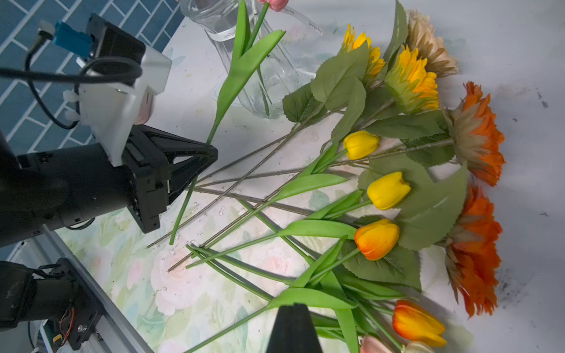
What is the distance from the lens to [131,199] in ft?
0.643

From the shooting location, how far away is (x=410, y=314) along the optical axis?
20.1 centimetres

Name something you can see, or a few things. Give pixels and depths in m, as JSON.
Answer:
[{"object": "pink-budded artificial tulip", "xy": [238, 74], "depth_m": 0.219}]

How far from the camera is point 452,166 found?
0.857 ft

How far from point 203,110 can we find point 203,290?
335 millimetres

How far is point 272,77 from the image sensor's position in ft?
1.123

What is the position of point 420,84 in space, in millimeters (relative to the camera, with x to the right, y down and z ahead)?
(157, -97, 253)

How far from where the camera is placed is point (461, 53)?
315 mm

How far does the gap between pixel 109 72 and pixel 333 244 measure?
9.61 inches

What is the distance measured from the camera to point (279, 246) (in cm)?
30.9

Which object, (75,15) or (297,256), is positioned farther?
(75,15)

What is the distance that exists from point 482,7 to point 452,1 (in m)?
0.044

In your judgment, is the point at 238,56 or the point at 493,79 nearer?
the point at 238,56

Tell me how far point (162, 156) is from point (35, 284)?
39.7 centimetres

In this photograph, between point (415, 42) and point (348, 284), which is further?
point (415, 42)

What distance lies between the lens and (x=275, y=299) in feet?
0.877

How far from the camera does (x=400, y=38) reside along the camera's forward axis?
0.294m

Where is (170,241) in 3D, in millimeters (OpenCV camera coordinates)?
(-190, 105, 378)
